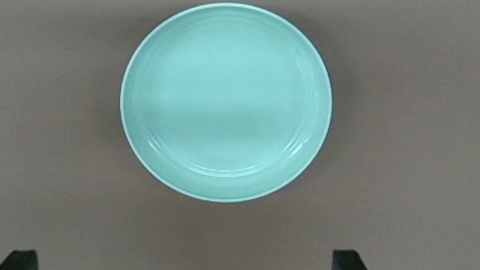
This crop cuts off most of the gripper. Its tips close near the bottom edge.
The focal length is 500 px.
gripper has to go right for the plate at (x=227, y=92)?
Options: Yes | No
Yes
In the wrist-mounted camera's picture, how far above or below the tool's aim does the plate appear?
Up: 1.3 cm
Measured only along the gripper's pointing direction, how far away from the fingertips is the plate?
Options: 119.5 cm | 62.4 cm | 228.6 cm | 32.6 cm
32.6 cm
